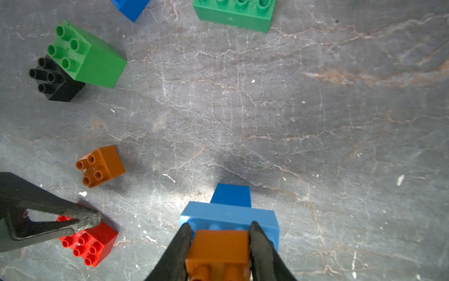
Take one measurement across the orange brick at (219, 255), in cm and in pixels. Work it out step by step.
True size ≈ 3.0 cm
Edges: (187, 255), (248, 255)
Size in pixels = 248 - 187 = 61 px
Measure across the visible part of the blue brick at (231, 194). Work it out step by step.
True size ≈ 3.2 cm
Edges: (214, 192), (250, 197)
Size in pixels = √((250 - 214)² + (197 - 192)²) = 36 px
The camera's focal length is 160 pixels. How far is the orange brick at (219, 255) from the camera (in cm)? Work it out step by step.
Distance = focal length · true size / size in pixels = 160 · 3.0 / 61 = 7.9 cm
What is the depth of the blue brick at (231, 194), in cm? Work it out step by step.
Distance = focal length · true size / size in pixels = 160 · 3.2 / 36 = 14.2 cm
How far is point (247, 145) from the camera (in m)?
0.149
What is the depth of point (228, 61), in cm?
14.4
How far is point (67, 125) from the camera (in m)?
0.184
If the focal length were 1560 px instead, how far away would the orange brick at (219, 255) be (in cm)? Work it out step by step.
Distance = focal length · true size / size in pixels = 1560 · 3.0 / 61 = 76.7 cm
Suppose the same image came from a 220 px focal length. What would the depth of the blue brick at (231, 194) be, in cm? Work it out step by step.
Distance = focal length · true size / size in pixels = 220 · 3.2 / 36 = 19.6 cm
